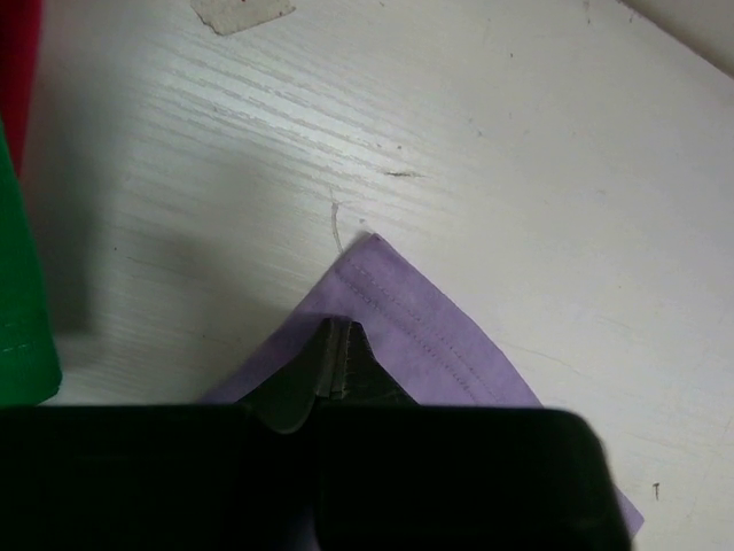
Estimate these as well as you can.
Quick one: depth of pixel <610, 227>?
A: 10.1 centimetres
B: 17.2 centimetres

B: 17.2 centimetres

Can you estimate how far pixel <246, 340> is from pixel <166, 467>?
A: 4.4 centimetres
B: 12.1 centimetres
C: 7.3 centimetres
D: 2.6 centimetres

B: 12.1 centimetres

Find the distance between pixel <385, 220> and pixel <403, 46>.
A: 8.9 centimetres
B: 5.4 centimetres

B: 5.4 centimetres

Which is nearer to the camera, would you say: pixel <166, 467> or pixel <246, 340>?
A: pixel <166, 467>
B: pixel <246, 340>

A: pixel <166, 467>

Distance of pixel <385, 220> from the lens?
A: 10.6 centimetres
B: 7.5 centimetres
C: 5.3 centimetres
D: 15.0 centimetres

D: 15.0 centimetres

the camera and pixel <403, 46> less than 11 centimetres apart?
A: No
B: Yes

A: No

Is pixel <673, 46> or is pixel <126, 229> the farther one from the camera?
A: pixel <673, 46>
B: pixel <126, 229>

A: pixel <673, 46>

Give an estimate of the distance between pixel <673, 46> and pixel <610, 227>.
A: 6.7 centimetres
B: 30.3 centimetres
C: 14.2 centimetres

A: 6.7 centimetres

